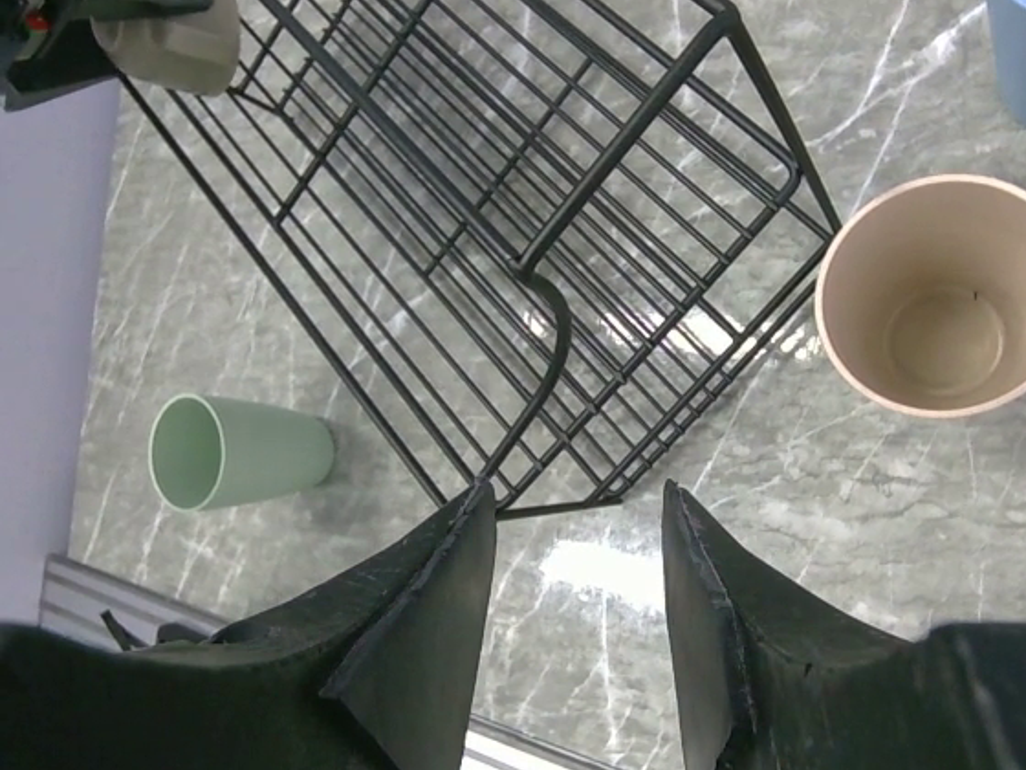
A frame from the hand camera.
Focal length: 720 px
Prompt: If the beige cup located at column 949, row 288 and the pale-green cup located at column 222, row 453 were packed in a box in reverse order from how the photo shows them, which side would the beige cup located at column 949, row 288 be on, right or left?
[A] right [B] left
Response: B

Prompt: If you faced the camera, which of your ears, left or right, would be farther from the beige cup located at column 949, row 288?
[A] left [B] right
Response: B

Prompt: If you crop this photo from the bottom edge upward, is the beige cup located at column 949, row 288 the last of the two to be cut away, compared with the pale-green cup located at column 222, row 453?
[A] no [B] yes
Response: B

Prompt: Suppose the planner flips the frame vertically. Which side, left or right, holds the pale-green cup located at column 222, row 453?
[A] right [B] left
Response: B

